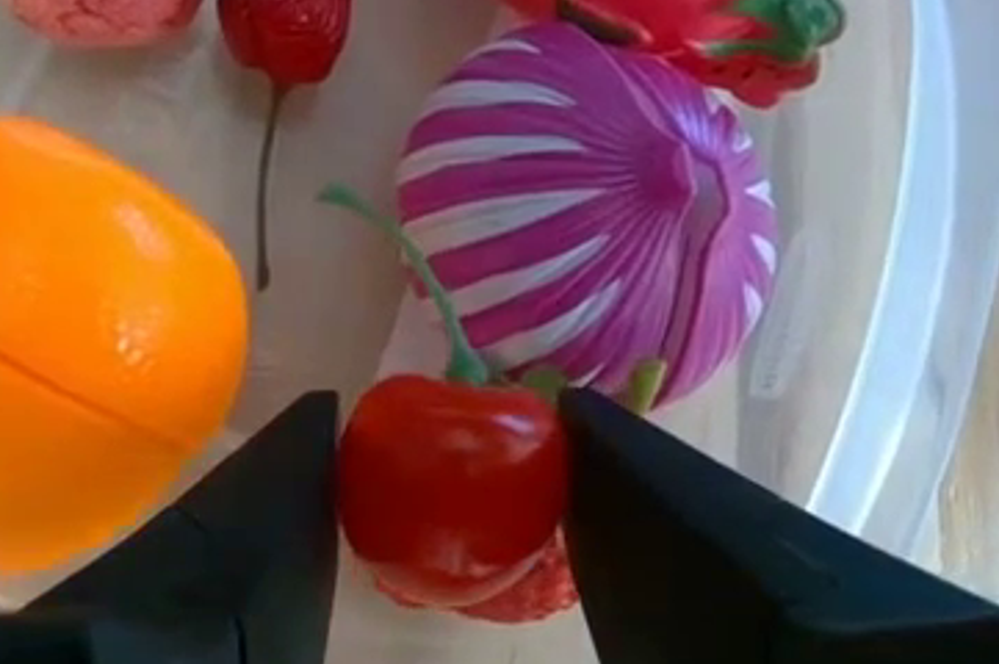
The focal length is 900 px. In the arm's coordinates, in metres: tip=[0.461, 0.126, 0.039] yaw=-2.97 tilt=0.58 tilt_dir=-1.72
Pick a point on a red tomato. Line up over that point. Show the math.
Red tomato: pixel (452, 449)
Where the gripper would land: (462, 427)
Error right in the picture ≈ -0.007 m
Error up in the picture ≈ -0.003 m
Picture right, in the arm's axes = (cos(yaw), sin(yaw)) = (cos(-2.97), sin(-2.97)) = (-0.985, -0.171)
Picture up, in the arm's axes = (-sin(yaw), cos(yaw)) = (0.171, -0.985)
Move = error right × picture right + error up × picture up = -0.007 × (-0.985, -0.171) + (-0.003) × (0.171, -0.985) = (0.006, 0.004) m
Target = tip + move = (0.461, 0.126) + (0.006, 0.004) = (0.467, 0.130) m
Length of the move = √(0.006² + 0.004²) = 0.007 m
Lined up to begin with (within 0.02 m)? 0.007 < 0.02, so yes
